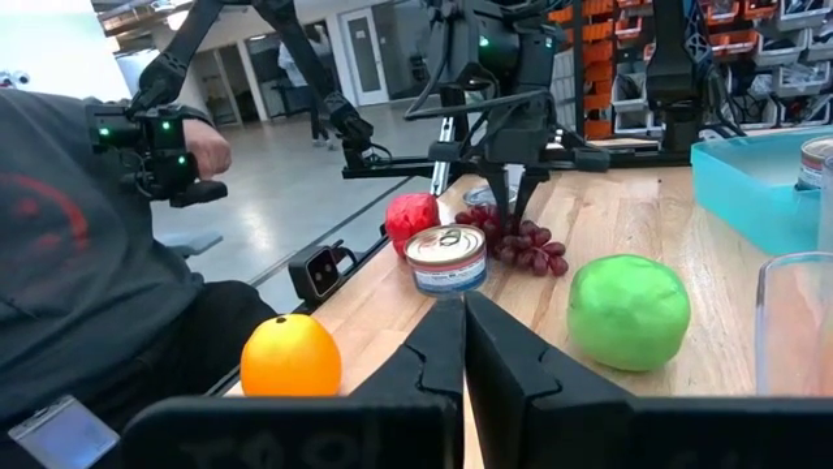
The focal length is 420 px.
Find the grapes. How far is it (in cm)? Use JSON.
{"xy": [522, 244], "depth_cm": 44.1}
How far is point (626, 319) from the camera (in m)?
0.266
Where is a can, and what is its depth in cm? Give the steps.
Location: (444, 258)
Opposite edges: (408, 263), (486, 256)
Span in pixels = √((486 - 408)² + (263 - 256)²) = 78 px
Physical span ≈ 7.9 cm
Depth = focal length × physical span / span in pixels = 420 × 7.9 / 78 = 42.5 cm
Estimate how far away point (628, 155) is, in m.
0.667
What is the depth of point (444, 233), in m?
0.456
